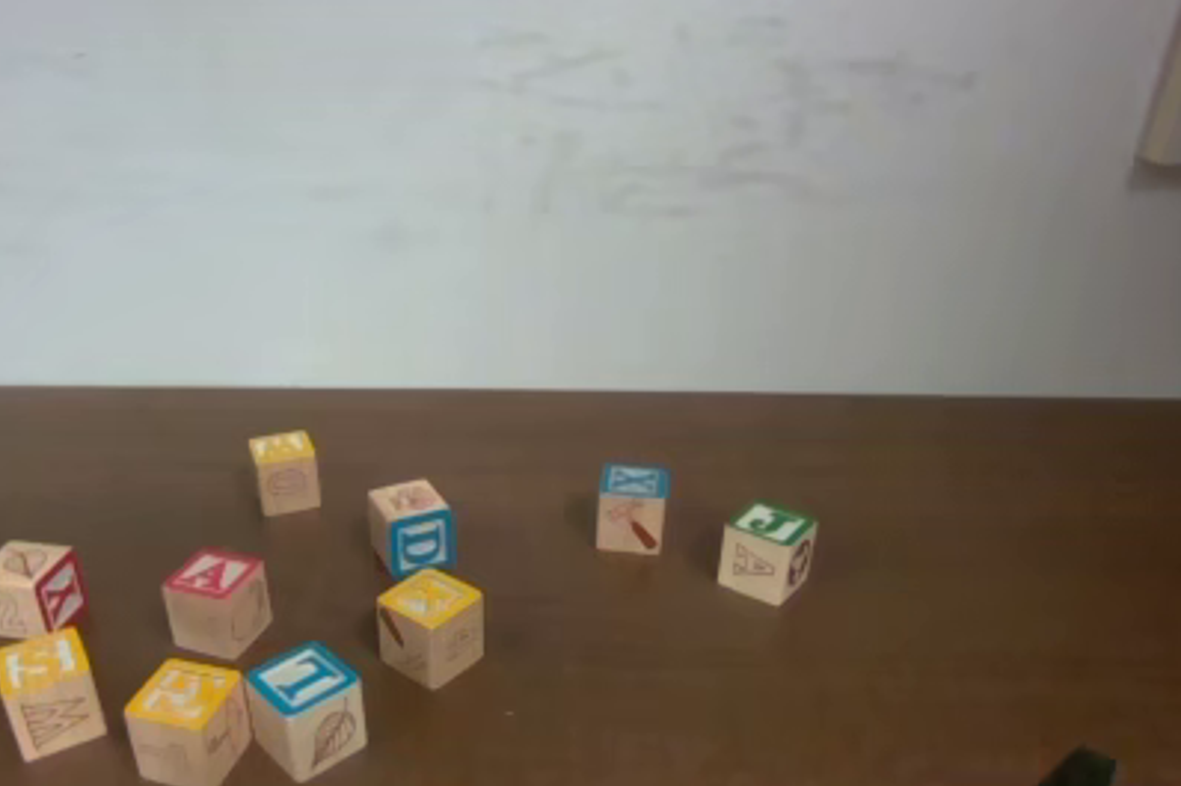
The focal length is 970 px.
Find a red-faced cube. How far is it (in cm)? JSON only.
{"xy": [215, 588], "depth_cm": 38.9}
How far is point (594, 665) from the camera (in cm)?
38.5
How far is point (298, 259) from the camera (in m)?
0.603
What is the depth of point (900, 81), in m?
0.522
